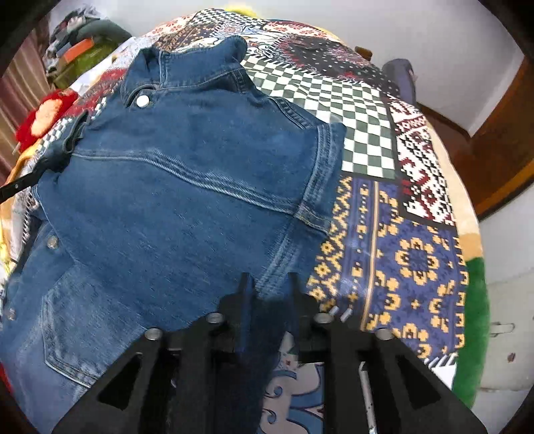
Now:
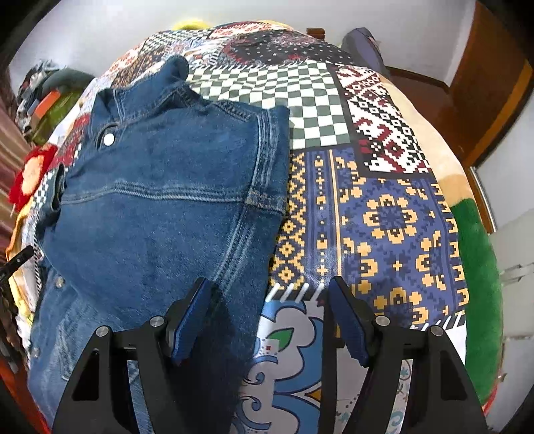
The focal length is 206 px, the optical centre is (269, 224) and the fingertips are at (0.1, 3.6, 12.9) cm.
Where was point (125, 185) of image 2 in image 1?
[160, 157]
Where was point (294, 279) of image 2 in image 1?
[324, 300]
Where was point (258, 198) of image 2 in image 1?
[307, 215]
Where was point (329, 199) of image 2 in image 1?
[369, 230]
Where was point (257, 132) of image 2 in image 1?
[316, 145]
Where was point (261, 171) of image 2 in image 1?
[314, 187]
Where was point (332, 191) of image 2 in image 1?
[372, 223]
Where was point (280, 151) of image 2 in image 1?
[334, 171]
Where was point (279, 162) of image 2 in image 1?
[332, 182]
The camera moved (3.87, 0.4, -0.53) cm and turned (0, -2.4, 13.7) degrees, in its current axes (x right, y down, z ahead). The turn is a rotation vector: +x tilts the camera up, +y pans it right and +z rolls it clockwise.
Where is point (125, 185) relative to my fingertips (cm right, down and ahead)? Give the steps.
Same point in image 1: (160, 157)
Lens distortion: too large to triangulate
Depth ~ 16.7 cm
Right of the camera ~ -14.4 cm
Down from the camera ~ -4.0 cm
Offset = (right, down, depth) - fingertips = (-14.4, -4.0, 16.7) - (0.1, 3.6, 12.9) = (-14.5, -7.6, 3.8) cm
Is that point where the fingertips would close? no
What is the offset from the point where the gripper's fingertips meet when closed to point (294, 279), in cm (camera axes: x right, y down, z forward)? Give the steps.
Same point in image 1: (324, 300)
Lens distortion: too large to triangulate
Depth ~ 13.5 cm
Right of the camera = (x - centre x) * depth / focal length = (294 - 269) * 13.5 / 206 = 1.6 cm
Down from the camera = (y - centre y) * depth / focal length = (279 - 224) * 13.5 / 206 = 3.6 cm
Offset = (right, down, depth) - fingertips = (1.6, 3.6, 13.5) - (0.1, 3.6, 12.9) = (1.5, 0.0, 0.6) cm
Is that point where the fingertips would close? maybe
